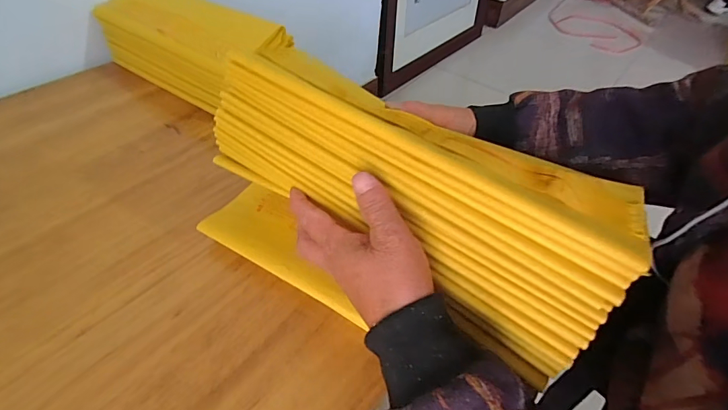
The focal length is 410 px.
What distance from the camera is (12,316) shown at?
348 mm

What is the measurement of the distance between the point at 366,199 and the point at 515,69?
166.5cm

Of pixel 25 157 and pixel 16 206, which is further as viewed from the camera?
pixel 25 157

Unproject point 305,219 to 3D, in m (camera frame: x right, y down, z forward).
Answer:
(-0.043, 0.011, 0.298)

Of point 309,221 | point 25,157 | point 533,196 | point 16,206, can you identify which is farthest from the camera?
point 25,157

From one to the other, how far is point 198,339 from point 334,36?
3.387 ft

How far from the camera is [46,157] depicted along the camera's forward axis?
1.601ft

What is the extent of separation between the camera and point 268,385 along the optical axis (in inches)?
12.70

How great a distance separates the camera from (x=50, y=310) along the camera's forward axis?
1.163 ft

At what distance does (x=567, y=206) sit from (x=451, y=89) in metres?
1.43

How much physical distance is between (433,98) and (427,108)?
4.051 feet

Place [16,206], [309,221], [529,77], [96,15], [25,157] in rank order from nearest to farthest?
1. [309,221]
2. [16,206]
3. [25,157]
4. [96,15]
5. [529,77]

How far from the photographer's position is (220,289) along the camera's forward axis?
14.92 inches

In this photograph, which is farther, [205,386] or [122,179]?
[122,179]

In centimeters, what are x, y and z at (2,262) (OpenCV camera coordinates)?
(-35.2, 5.6, 38.3)

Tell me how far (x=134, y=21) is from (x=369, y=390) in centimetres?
57.5

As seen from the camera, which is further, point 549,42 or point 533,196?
point 549,42

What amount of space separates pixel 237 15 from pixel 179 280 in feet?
1.23

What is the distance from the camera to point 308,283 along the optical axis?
1.191 feet

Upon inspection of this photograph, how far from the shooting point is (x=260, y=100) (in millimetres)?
325

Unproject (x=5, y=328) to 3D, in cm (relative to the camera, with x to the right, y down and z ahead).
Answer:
(-30.9, 10.6, 34.1)

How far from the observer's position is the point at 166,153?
1.659 feet

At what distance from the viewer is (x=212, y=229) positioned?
0.39 meters
